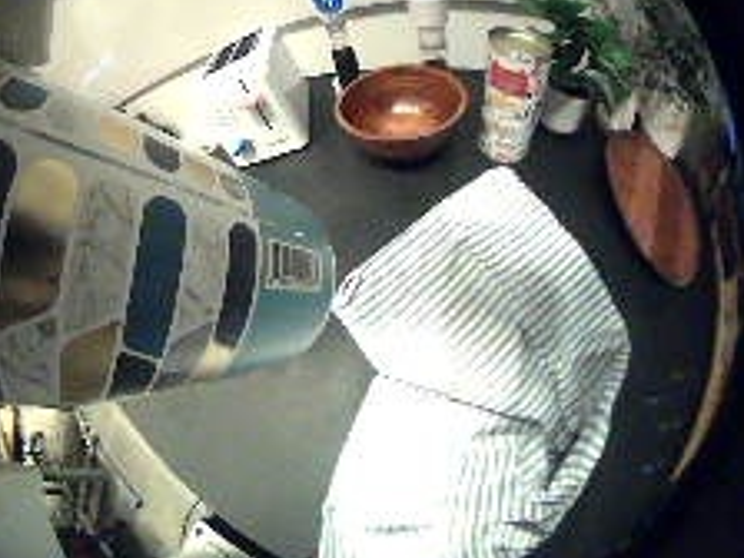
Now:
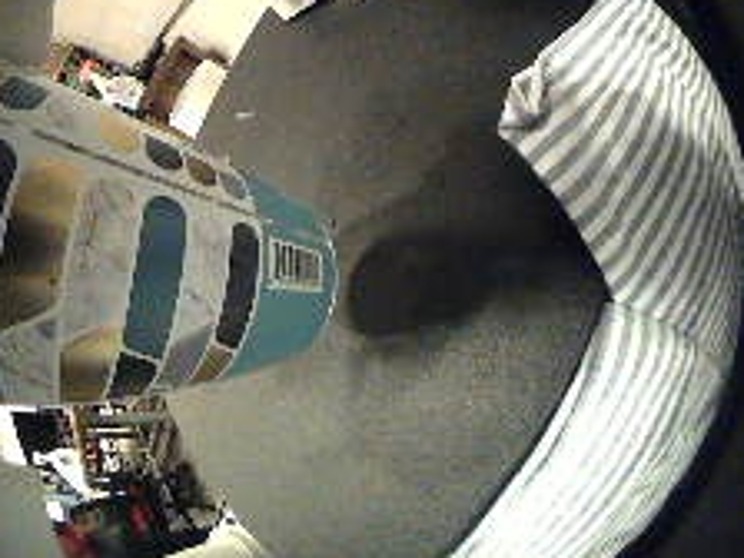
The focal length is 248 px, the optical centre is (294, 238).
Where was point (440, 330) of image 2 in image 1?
[307, 383]
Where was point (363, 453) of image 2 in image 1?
[280, 442]
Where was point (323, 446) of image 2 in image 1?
[261, 443]
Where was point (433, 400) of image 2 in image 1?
[307, 412]
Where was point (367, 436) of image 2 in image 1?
[281, 433]
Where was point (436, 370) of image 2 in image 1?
[307, 399]
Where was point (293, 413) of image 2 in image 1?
[244, 428]
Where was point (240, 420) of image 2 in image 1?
[211, 439]
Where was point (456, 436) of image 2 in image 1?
[319, 428]
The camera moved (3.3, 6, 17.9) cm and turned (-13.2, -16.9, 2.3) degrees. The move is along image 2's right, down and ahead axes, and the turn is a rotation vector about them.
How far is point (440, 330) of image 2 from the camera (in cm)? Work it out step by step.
Same point in image 1: (307, 383)
Lens distortion: too large to triangulate
Depth: about 10.8 cm
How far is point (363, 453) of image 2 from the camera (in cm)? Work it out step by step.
Same point in image 1: (280, 442)
Lens distortion: too large to triangulate
Depth: about 11.1 cm
